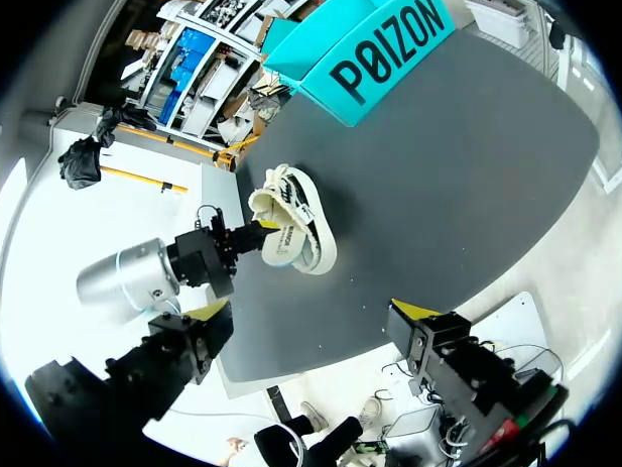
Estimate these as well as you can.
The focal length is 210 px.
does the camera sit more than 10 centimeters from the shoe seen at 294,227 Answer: Yes.
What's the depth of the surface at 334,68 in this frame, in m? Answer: I'd estimate 0.27 meters.
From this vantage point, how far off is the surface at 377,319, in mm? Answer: Its depth is about 301 millimeters.
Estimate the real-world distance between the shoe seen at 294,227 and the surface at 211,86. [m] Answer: About 2.06 meters apart.
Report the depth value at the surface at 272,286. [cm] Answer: Looks like 48 centimeters.
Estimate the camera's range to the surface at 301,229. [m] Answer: I'd estimate 0.35 meters.
